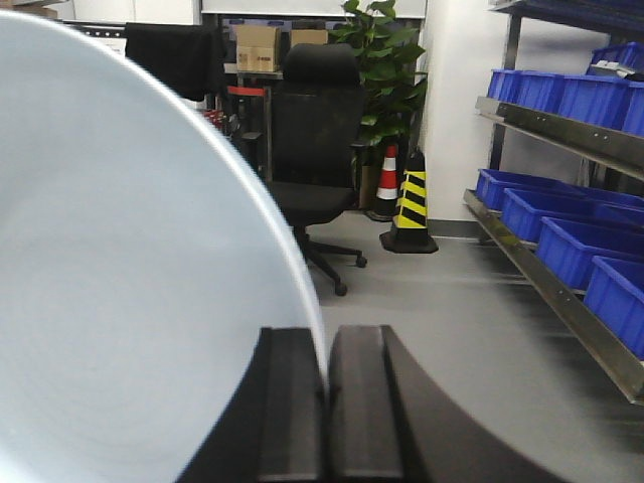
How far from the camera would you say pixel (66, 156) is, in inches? Roughly 5.5 in.
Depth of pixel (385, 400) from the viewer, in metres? Pixel (385, 400) sits about 0.087 m away.
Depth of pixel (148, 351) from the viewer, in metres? I'd estimate 0.146 m.
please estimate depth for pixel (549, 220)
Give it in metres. It's 1.915 m away.
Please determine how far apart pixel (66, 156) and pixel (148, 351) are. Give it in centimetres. It's about 6.0 cm.
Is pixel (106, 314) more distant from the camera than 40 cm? no
